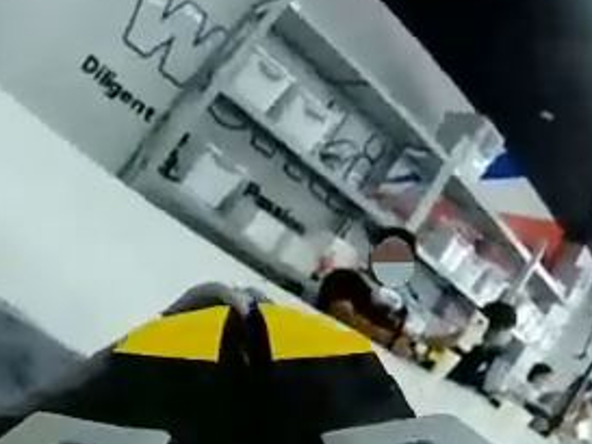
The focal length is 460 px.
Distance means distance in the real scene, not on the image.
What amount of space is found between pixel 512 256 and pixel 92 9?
4.00m

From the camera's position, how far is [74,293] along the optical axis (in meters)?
0.38

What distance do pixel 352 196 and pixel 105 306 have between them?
7.493 ft

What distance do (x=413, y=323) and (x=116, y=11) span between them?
2247mm

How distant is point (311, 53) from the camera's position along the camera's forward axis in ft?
8.71

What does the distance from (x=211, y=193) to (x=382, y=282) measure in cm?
102.3

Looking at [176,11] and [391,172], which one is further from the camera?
[391,172]

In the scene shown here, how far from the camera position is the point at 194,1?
2.47 metres

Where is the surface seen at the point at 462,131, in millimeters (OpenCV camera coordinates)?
(1212, -598, 3114)

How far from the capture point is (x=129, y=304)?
0.45 meters

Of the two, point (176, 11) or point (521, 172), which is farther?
point (521, 172)

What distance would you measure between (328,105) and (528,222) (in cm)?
297.6

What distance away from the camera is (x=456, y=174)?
2.97 metres

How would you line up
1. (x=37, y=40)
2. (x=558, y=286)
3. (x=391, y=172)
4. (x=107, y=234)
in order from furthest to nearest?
1. (x=558, y=286)
2. (x=391, y=172)
3. (x=37, y=40)
4. (x=107, y=234)

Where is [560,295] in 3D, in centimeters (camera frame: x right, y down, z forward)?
(277.6, 93.8, 426.0)

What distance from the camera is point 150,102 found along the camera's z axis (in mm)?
2564

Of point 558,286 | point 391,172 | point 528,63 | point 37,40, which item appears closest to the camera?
point 37,40

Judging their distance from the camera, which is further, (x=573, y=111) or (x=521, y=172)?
(x=521, y=172)

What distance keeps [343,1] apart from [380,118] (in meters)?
0.85

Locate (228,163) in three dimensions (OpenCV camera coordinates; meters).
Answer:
(-0.356, -0.309, 2.407)

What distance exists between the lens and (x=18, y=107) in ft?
2.70

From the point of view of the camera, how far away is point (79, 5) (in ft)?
7.12

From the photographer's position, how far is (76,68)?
230.8cm
